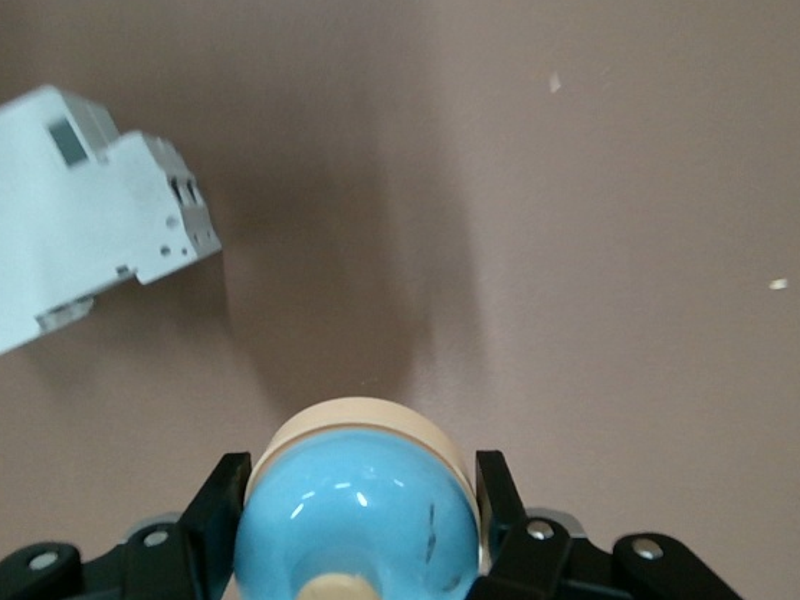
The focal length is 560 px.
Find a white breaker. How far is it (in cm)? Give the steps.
Pixel: (74, 207)
Endpoints: (6, 103), (95, 292)
Apparent size = √((95 − 6)² + (292 − 103)²) = 209 px
Physical size ≈ 6.3 cm
Distance from the camera = focal length × physical size ÷ apparent size = 560 × 6.3 ÷ 209 = 16.9 cm
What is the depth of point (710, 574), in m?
0.097
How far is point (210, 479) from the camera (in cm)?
13.9
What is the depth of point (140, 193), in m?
0.174
